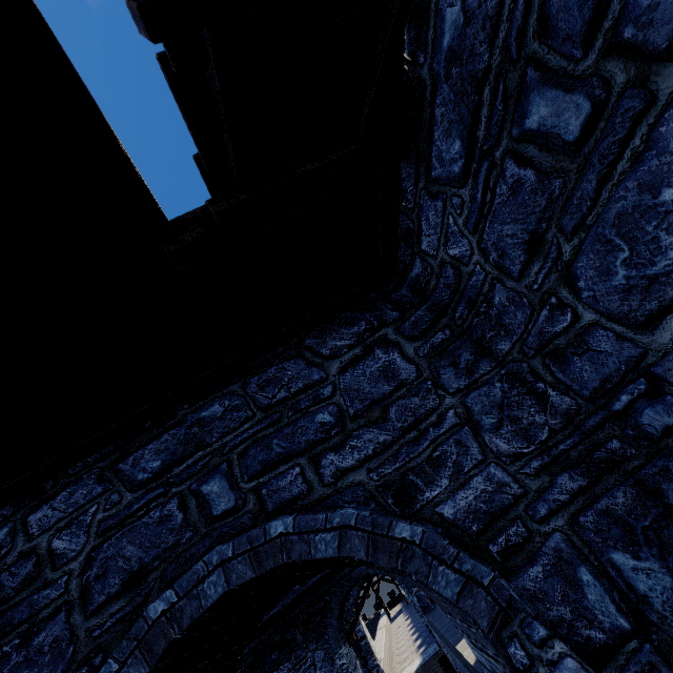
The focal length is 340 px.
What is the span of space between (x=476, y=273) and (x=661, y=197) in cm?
139

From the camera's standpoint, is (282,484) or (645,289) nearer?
(645,289)

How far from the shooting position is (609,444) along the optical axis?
2514 millimetres

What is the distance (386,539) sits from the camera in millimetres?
2418

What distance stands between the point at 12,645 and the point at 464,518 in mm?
3398

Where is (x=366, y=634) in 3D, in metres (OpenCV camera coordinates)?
(1.56, 15.48, 17.47)

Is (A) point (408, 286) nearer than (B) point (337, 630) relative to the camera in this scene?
Yes

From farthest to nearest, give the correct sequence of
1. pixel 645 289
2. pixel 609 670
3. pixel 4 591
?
pixel 4 591 → pixel 609 670 → pixel 645 289

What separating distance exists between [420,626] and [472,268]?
32.3 meters

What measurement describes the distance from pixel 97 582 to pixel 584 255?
4.13 metres

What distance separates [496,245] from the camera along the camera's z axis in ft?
8.45

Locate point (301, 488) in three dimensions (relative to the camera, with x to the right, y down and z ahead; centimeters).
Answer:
(-29, 126, 279)

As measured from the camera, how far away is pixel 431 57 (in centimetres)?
223

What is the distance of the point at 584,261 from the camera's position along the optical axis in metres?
2.05

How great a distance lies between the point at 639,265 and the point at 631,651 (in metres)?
2.29

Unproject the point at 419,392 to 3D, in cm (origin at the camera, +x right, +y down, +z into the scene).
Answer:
(77, 53, 315)

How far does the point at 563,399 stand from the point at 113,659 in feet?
12.2

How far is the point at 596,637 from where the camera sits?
6.79 feet

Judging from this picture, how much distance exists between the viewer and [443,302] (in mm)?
3463

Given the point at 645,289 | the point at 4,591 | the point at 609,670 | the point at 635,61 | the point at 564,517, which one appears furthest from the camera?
the point at 4,591

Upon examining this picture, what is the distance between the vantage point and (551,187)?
200cm

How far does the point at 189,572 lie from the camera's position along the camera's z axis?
2453 millimetres

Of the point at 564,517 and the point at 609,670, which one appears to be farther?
the point at 564,517
